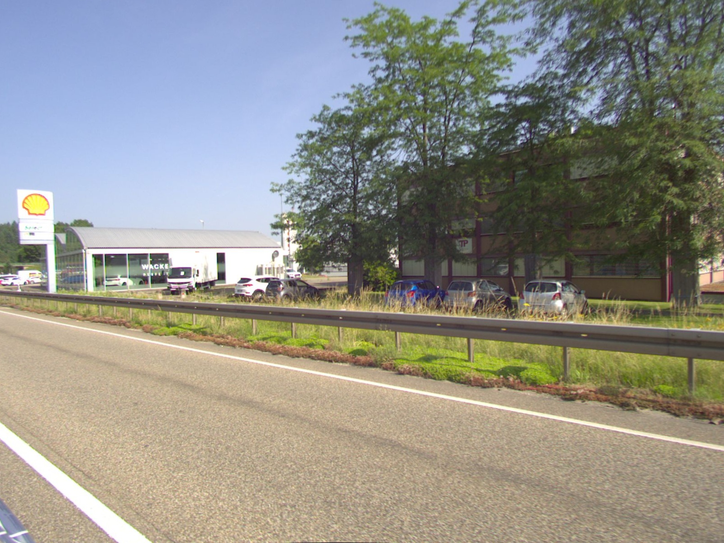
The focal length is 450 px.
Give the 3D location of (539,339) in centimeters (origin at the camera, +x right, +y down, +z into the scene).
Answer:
(226, 85, 591)

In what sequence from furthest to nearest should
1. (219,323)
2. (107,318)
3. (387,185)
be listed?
(387,185) > (107,318) > (219,323)

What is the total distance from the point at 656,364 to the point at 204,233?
52105mm

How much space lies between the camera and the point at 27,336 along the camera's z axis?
1152 centimetres

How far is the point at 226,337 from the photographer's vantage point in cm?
1031

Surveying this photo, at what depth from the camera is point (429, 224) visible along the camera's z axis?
26.7 meters

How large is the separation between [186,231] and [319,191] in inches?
1013

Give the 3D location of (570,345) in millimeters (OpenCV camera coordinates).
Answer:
(2575, 896, 5724)

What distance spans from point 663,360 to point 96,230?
166ft

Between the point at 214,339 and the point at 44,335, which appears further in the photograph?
the point at 44,335

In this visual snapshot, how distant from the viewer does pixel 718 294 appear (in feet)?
80.6

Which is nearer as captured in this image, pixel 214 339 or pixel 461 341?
pixel 461 341

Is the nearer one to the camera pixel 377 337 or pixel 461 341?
pixel 461 341

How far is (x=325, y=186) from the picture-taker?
35299 mm

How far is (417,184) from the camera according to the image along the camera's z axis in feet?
81.7

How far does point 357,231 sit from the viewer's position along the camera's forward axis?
2832cm

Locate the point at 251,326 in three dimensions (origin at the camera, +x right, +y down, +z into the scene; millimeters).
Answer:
(-2587, 1254, 10478)

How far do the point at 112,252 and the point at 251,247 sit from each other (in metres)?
14.8

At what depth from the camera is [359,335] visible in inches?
374

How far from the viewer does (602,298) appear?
1109 inches

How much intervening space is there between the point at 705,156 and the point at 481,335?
16617 millimetres

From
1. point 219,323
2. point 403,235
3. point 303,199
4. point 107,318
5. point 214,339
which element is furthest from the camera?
point 303,199

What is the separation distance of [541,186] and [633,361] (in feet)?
52.2
